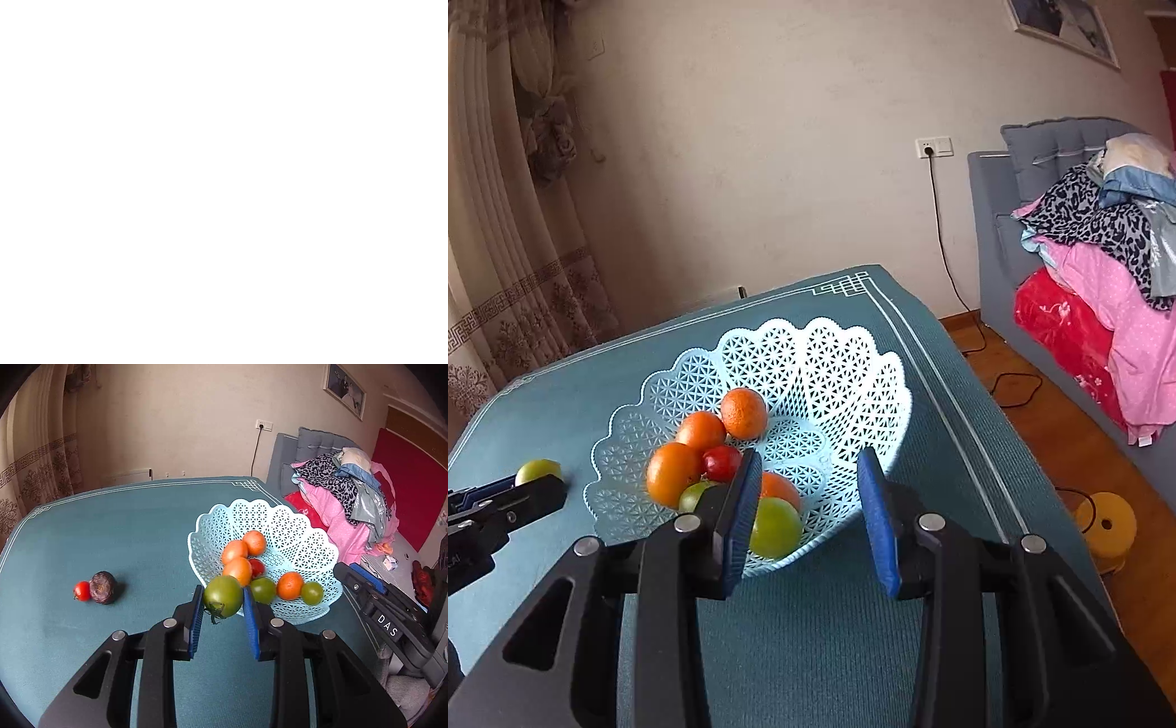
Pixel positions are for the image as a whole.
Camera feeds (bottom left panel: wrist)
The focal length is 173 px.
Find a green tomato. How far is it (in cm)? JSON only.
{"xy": [223, 596], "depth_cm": 10.8}
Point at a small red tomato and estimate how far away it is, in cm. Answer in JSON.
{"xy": [257, 567], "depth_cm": 22.5}
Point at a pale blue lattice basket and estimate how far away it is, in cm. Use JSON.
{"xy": [280, 509], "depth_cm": 29.4}
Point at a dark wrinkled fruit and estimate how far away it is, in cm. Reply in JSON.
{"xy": [103, 587], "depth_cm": 17.3}
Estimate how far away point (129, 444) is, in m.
0.98
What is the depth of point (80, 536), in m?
0.25
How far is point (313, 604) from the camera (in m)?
0.18
